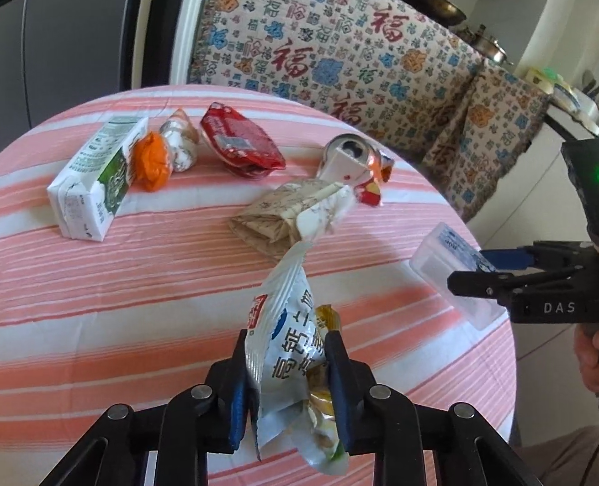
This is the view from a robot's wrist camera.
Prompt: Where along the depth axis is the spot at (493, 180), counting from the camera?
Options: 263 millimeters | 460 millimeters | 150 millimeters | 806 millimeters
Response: 806 millimeters

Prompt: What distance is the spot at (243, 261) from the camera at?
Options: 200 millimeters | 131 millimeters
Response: 200 millimeters

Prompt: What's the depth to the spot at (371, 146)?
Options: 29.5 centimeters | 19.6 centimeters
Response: 29.5 centimeters

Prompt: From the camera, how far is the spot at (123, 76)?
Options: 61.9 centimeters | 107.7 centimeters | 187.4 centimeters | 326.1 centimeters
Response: 61.9 centimeters

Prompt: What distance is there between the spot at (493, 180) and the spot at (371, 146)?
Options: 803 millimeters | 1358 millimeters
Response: 803 millimeters

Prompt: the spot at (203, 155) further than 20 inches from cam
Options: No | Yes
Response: No

